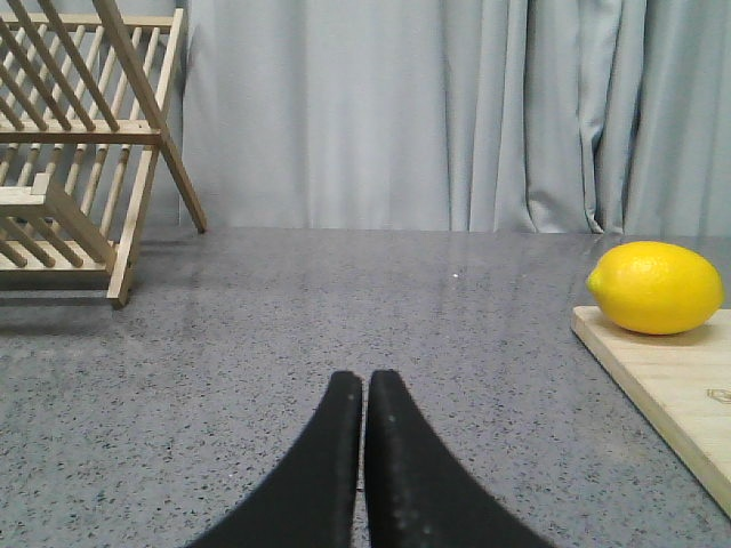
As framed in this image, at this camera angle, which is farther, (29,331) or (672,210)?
(672,210)

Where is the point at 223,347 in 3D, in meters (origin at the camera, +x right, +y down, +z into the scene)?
(-0.106, 0.071, 0.418)

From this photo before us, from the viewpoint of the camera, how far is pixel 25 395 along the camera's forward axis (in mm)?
351

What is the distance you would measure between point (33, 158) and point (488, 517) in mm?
628

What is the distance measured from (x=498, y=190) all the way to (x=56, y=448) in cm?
60.5

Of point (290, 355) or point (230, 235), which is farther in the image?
point (230, 235)

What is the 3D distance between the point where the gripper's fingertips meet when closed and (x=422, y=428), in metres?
0.029

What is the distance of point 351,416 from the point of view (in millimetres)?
92

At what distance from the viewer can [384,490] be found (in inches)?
3.25

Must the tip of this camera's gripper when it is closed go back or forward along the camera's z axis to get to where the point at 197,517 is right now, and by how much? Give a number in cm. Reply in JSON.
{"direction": "forward", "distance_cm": 13.5}

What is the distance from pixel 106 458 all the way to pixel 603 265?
0.333 m

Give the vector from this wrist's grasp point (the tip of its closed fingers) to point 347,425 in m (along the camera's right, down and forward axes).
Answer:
(-0.002, -0.006, -0.027)

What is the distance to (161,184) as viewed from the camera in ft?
2.527

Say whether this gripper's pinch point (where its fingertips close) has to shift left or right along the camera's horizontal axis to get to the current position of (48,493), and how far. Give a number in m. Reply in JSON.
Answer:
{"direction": "left", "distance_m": 0.148}

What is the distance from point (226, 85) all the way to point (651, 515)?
66.1 cm

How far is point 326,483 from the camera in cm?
7.4

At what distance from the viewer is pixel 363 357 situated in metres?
0.403

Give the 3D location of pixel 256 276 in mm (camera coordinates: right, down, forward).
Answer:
(-113, 27, 581)

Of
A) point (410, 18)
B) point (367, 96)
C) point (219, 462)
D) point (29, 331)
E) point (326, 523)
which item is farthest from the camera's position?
point (367, 96)

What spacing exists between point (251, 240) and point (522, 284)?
34.6cm

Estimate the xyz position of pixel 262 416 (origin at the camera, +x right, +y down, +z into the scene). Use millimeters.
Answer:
(-61, 96, 330)

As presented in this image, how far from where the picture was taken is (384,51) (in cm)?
72.4

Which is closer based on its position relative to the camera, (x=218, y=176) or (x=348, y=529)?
(x=348, y=529)

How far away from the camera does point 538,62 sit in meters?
0.721

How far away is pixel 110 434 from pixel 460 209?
569mm

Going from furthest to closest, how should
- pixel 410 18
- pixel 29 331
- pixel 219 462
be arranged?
1. pixel 410 18
2. pixel 29 331
3. pixel 219 462

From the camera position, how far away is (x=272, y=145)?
2.497 feet
